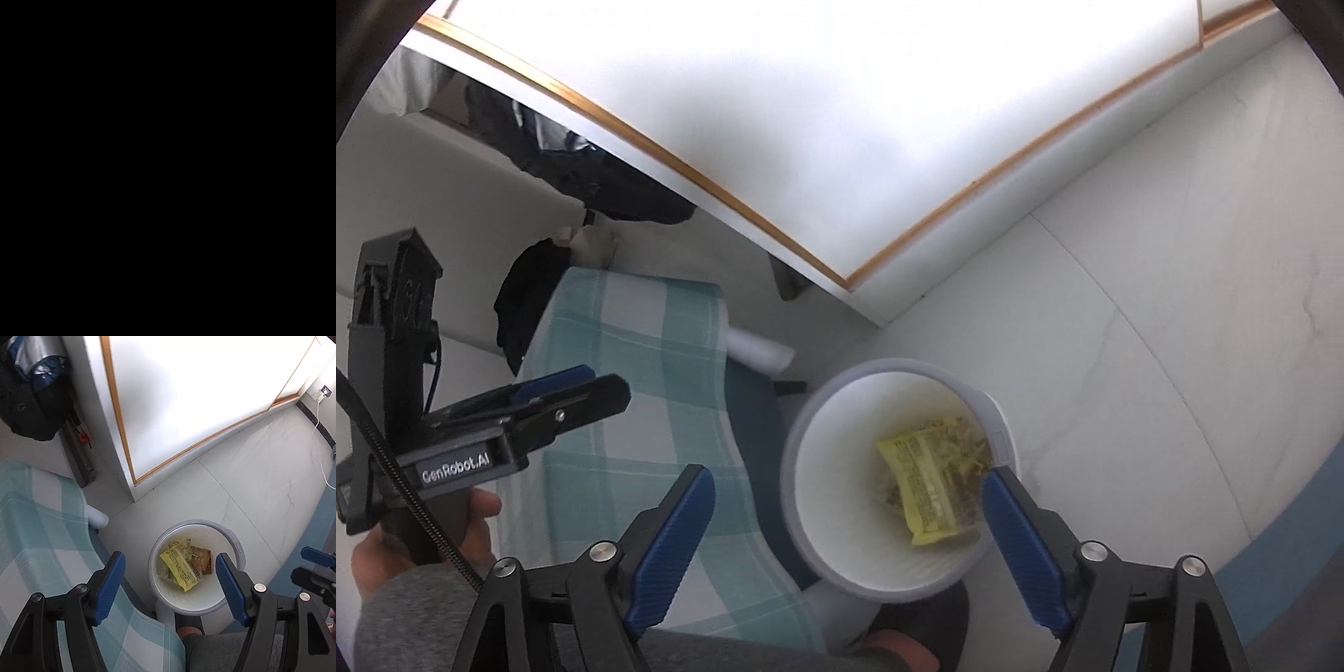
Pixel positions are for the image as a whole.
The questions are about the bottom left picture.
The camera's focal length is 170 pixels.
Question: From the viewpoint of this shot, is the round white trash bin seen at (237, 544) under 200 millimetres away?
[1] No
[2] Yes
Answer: 1

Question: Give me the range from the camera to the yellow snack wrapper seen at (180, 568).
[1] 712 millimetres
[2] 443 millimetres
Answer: 2

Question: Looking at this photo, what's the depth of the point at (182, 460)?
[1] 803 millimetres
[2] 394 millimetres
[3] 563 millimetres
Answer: 3

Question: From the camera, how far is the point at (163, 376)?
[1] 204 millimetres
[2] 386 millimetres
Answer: 1

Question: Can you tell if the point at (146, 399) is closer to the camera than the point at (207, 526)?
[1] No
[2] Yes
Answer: 2

